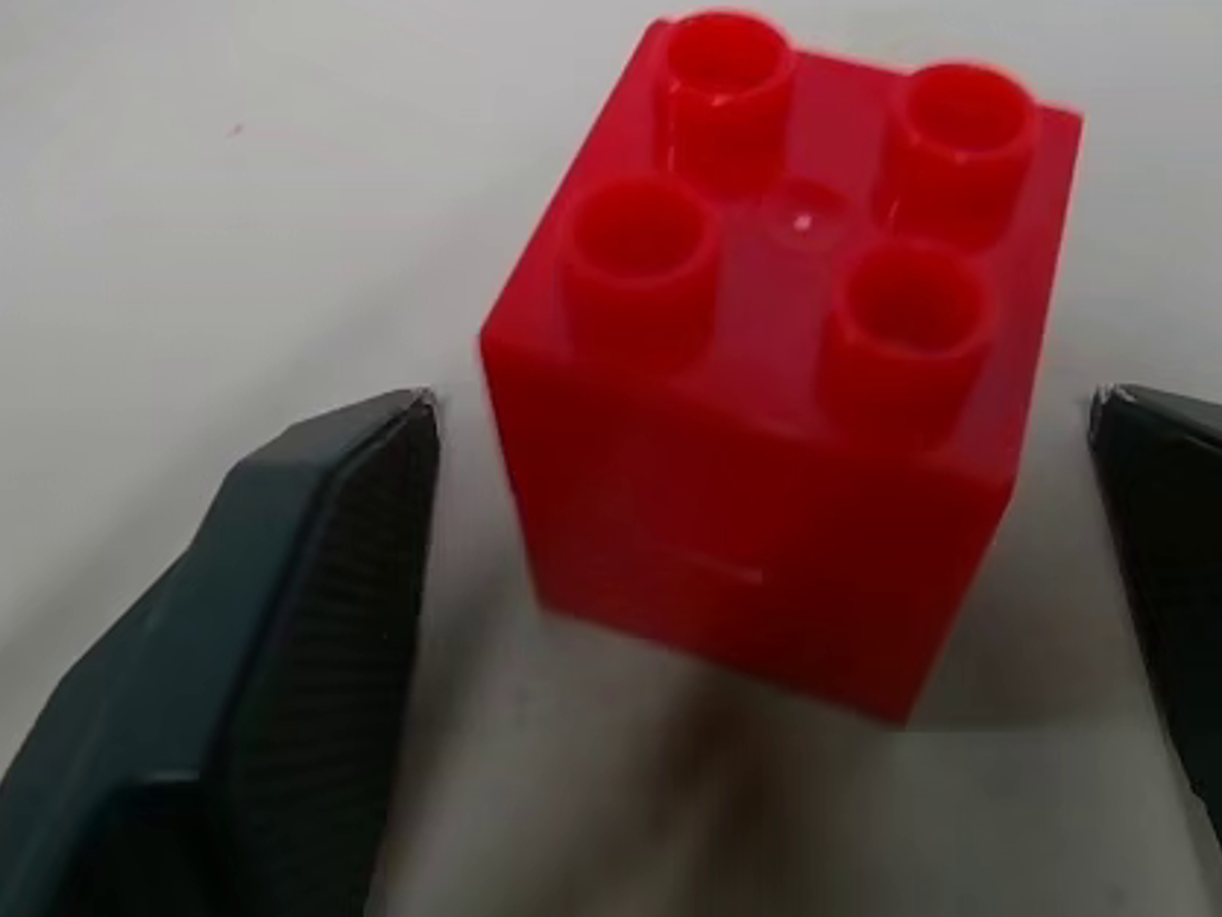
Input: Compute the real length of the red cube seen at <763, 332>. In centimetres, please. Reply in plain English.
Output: At its longest, the red cube seen at <763, 332> measures roughly 4.9 centimeters.
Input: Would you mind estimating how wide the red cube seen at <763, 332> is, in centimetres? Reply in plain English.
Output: For the red cube seen at <763, 332>, the width is 3.3 centimeters.
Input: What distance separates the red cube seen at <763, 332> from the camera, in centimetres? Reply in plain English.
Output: Seen from the camera, the red cube seen at <763, 332> lies at a depth of 7.3 centimeters.
